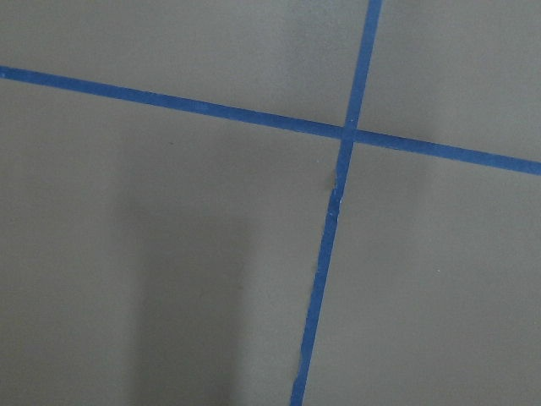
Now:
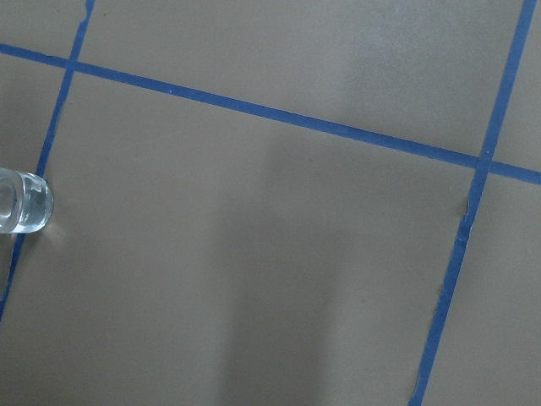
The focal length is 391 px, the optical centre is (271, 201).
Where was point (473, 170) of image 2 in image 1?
[339, 141]
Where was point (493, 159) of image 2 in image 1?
[357, 128]
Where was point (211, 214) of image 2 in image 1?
[67, 212]
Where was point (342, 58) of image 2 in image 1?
[194, 26]
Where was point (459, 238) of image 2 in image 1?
[330, 213]
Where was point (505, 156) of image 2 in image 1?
[368, 123]
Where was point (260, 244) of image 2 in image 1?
[126, 240]
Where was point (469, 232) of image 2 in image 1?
[339, 205]
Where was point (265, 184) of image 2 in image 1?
[124, 174]
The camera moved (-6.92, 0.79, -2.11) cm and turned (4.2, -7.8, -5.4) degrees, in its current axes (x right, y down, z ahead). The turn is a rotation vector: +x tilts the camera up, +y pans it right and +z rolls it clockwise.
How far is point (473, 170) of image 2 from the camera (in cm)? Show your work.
Same point in image 1: (339, 141)
Lens distortion: small
Without the rotation = (339, 141) rotated by (-4.2, 7.8, 5.4) degrees = (399, 178)
Disparity in x = 399 − 473 = -74 px
Pixels from centre = 399 − 271 = 128 px
Depth = (focal length × move right − pixels from centre × move ahead) / disparity = (391 × (-6.92) − 128 × (-2.11)) / (-74) = (-2705.72 − (-270.08)) / (-74) = -2435.64 / (-74) = 32.9 cm
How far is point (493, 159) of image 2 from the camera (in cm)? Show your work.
Same point in image 1: (357, 128)
Lens distortion: small
Without the rotation = (357, 128) rotated by (-4.2, 7.8, 5.4) degrees = (419, 166)
Disparity in x = 419 − 493 = -74 px
Pixels from centre = 419 − 271 = 148 px
Depth = (focal length × move right − pixels from centre × move ahead) / disparity = (391 × (-6.92) − 148 × (-2.11)) / (-74) = (-2705.72 − (-312.28)) / (-74) = -2393.44 / (-74) = 32.3 cm
